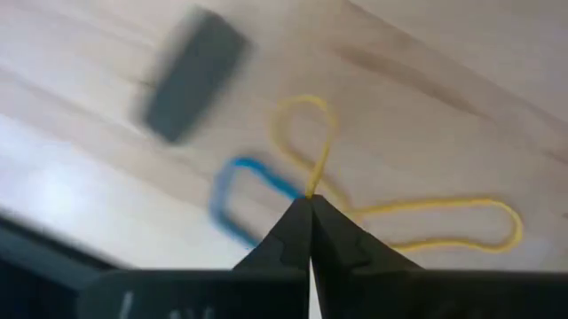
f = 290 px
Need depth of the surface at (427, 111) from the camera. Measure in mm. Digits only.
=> 116
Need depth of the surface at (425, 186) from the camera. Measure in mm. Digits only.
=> 130
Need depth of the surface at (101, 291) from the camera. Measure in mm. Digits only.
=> 35
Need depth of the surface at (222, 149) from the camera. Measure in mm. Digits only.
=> 134
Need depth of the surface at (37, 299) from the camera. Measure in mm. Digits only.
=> 183
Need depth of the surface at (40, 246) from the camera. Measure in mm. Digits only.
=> 168
